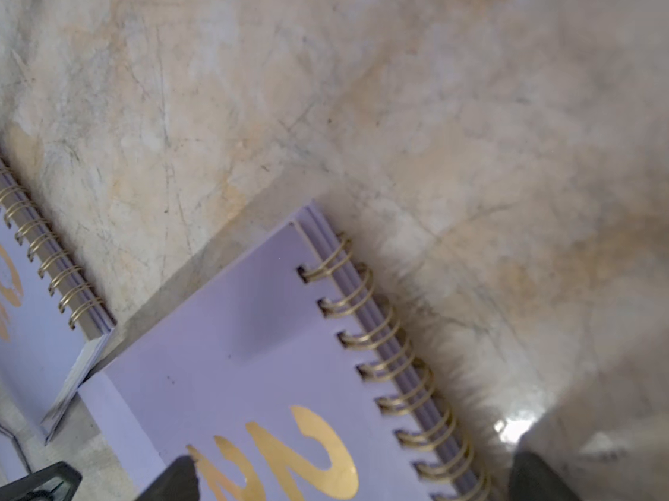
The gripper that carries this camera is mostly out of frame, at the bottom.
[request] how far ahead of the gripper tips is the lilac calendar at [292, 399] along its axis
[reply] 19 mm
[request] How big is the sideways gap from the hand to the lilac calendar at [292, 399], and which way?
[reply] left by 18 mm
